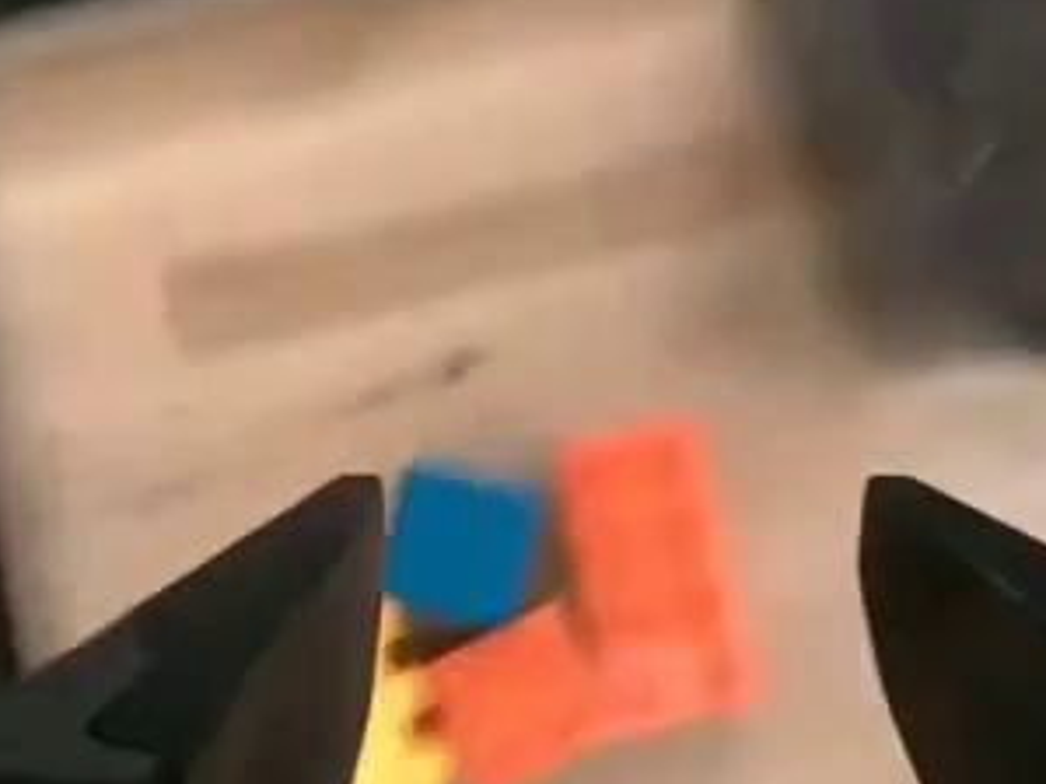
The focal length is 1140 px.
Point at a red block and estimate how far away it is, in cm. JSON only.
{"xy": [512, 680], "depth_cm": 23.3}
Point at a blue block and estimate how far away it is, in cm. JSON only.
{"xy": [467, 523], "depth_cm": 23.5}
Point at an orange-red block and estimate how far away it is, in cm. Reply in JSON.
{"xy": [638, 498], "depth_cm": 24.1}
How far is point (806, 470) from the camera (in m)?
0.258
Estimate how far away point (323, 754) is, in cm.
8.3
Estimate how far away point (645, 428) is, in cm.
24.4
